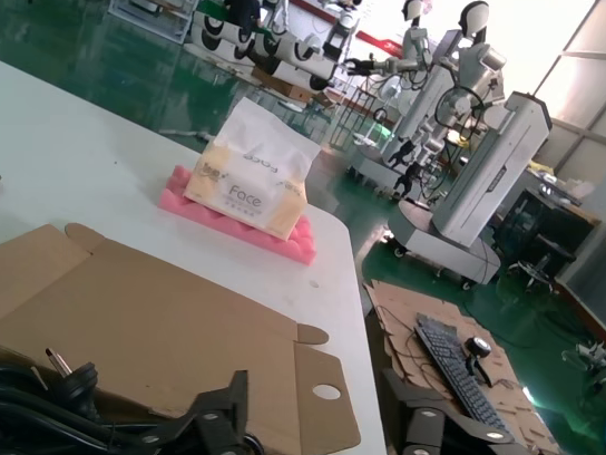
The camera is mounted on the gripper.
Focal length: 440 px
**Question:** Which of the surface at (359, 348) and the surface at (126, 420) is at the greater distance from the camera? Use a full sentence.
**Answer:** Of the surface at (359, 348) and the surface at (126, 420), the camera is farther from the surface at (359, 348).

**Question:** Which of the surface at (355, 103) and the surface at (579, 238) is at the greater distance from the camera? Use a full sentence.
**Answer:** Of the surface at (355, 103) and the surface at (579, 238), the camera is farther from the surface at (355, 103).

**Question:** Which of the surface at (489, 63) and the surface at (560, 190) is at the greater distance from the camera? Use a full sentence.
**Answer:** Of the surface at (489, 63) and the surface at (560, 190), the camera is farther from the surface at (560, 190).

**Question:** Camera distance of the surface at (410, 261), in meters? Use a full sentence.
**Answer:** By my estimate, the surface at (410, 261) is 2.60m from the camera.

